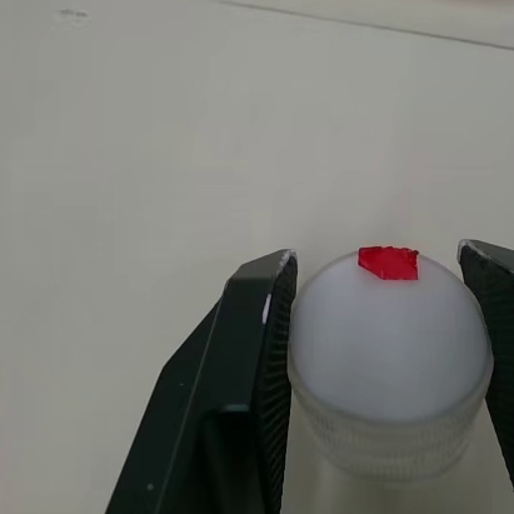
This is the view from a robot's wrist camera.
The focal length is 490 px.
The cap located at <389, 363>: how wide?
about 3.2 cm
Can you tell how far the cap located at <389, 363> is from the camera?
about 7.6 cm
